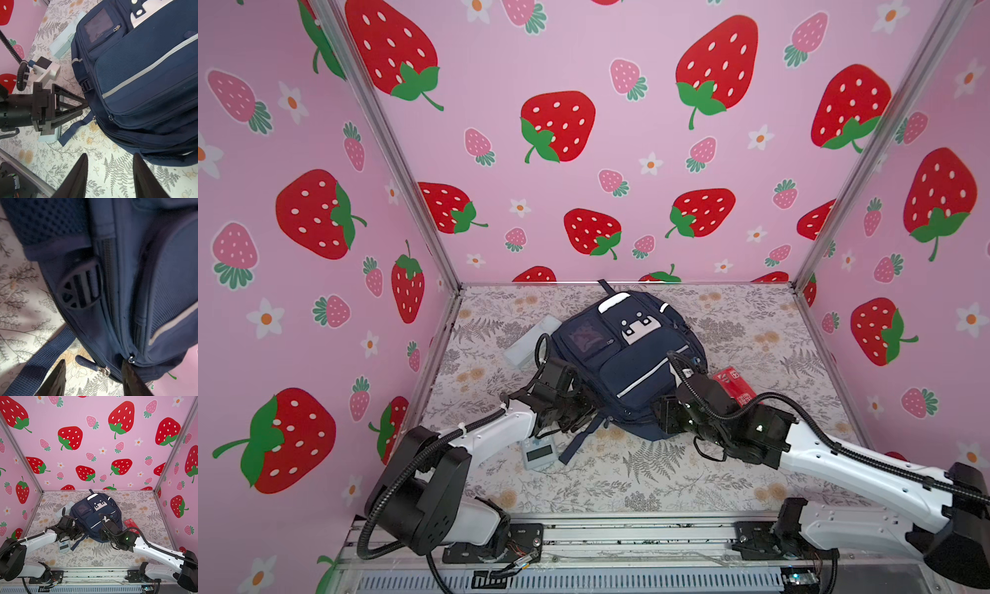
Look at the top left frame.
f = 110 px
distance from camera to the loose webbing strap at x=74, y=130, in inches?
12.7
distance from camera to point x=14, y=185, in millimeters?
349
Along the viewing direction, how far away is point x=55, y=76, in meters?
0.253
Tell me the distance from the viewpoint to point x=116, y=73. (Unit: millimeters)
224
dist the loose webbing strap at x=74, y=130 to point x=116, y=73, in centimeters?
19.4
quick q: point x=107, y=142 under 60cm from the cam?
Yes.
